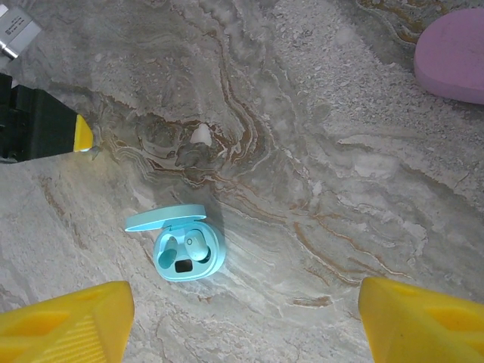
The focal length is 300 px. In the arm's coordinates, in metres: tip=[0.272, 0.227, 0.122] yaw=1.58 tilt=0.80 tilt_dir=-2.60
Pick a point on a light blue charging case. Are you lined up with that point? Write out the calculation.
Light blue charging case: at (190, 213)
Where the gripper would land if it went straight down: (324, 270)
Offset right in the picture ≈ -0.070 m
Offset up in the picture ≈ 0.037 m
Picture right, in the arm's axes = (cos(yaw), sin(yaw)) = (cos(1.58), sin(1.58)) = (-0.009, 1.000)
Picture up, in the arm's axes = (-sin(yaw), cos(yaw)) = (-1.000, -0.009)
Move = offset right × picture right + offset up × picture up = -0.070 × (-0.009, 1.000) + 0.037 × (-1.000, -0.009) = (-0.036, -0.070) m
Goal = tip + move = (0.272, 0.227) + (-0.036, -0.070) = (0.236, 0.157) m
Length of the move = √((-0.036)² + (-0.070)²) = 0.079 m
Lined up (within 0.02 m)? 0.079 ≥ 0.02, so no
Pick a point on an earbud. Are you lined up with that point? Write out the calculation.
Earbud: at (195, 245)
Where the gripper would land if it went straight down: (324, 270)
Offset right in the picture ≈ -0.081 m
Offset up in the picture ≈ 0.018 m
Picture right, in the arm's axes = (cos(yaw), sin(yaw)) = (cos(1.58), sin(1.58)) = (-0.009, 1.000)
Picture up, in the arm's axes = (-sin(yaw), cos(yaw)) = (-1.000, -0.009)
Move = offset right × picture right + offset up × picture up = -0.081 × (-0.009, 1.000) + 0.018 × (-1.000, -0.009) = (-0.017, -0.081) m
Goal = tip + move = (0.272, 0.227) + (-0.017, -0.081) = (0.255, 0.146) m
Length of the move = √((-0.017)² + (-0.081)²) = 0.083 m
Lined up (within 0.02 m)? 0.083 ≥ 0.02, so no
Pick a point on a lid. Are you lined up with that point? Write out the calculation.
Lid: at (159, 218)
Where the gripper would land if it went straight down: (324, 270)
Offset right in the picture ≈ -0.086 m
Offset up in the picture ≈ 0.034 m
Picture right, in the arm's axes = (cos(yaw), sin(yaw)) = (cos(1.58), sin(1.58)) = (-0.009, 1.000)
Picture up, in the arm's axes = (-sin(yaw), cos(yaw)) = (-1.000, -0.009)
Move = offset right × picture right + offset up × picture up = -0.086 × (-0.009, 1.000) + 0.034 × (-1.000, -0.009) = (-0.033, -0.086) m
Goal = tip + move = (0.272, 0.227) + (-0.033, -0.086) = (0.239, 0.141) m
Length of the move = √((-0.033)² + (-0.086)²) = 0.092 m
Lined up (within 0.02 m)? 0.092 ≥ 0.02, so no
